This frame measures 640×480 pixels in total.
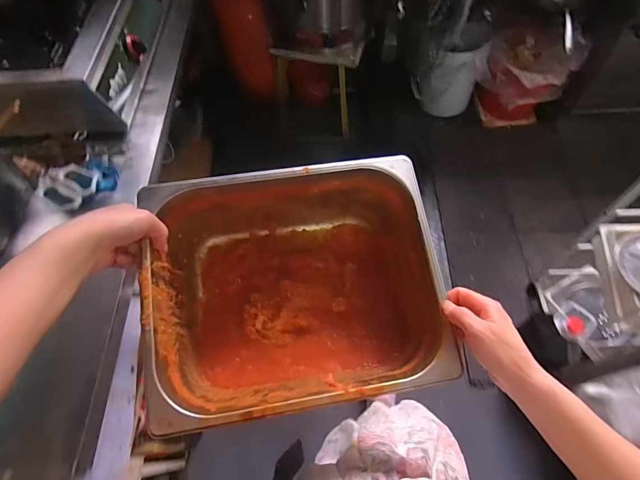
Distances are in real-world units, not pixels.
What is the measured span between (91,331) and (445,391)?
1.05 m

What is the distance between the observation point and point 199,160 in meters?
1.77

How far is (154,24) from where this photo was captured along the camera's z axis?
110.6cm

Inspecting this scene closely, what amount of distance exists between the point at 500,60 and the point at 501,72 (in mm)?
126

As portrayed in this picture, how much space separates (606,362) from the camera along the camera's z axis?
103.8 centimetres

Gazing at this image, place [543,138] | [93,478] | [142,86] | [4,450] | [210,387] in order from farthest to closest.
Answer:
[543,138] > [142,86] > [93,478] > [4,450] > [210,387]

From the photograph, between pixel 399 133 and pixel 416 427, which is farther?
pixel 399 133

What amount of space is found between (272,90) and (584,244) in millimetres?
1519

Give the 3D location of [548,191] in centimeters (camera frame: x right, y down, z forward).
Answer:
(97.3, -20.7, 160.6)

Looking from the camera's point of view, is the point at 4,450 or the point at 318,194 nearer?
the point at 318,194

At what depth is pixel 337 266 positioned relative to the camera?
21.36 inches

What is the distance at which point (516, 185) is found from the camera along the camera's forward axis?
5.426 ft

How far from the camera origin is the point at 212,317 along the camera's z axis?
1.711ft

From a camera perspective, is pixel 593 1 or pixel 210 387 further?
pixel 593 1

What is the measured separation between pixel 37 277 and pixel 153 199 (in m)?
0.14

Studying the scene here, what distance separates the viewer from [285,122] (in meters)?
1.81

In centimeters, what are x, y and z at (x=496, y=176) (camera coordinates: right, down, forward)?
(79.2, -28.3, 168.9)

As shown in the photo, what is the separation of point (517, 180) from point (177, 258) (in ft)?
5.24

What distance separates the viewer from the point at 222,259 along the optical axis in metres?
0.55

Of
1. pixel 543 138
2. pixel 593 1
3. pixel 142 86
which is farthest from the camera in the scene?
pixel 543 138

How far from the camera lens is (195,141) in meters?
1.74

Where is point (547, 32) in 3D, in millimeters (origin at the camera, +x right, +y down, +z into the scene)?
(907, -824, 1500)

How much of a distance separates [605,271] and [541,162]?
0.75m
